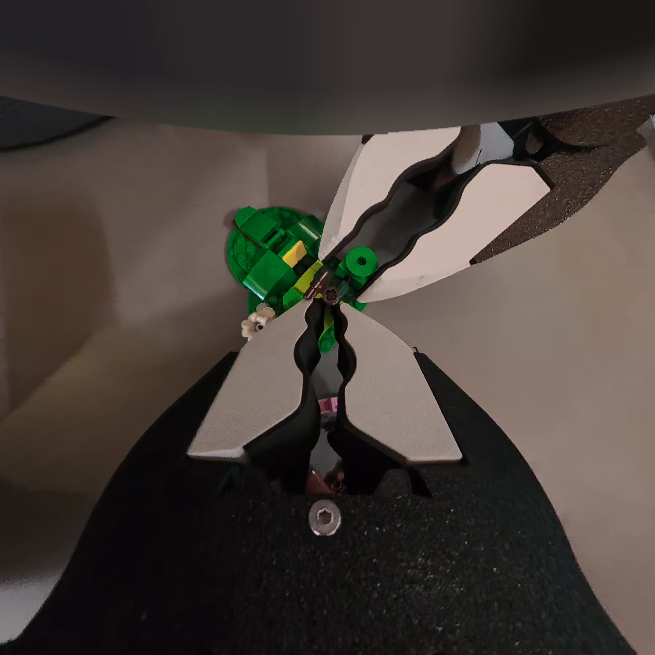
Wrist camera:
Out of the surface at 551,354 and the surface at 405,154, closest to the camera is the surface at 405,154.
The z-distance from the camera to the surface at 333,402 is 0.15 metres.
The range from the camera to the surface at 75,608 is 0.04 metres.
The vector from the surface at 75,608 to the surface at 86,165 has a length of 0.23 metres.
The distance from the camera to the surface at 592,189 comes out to 0.11 metres.
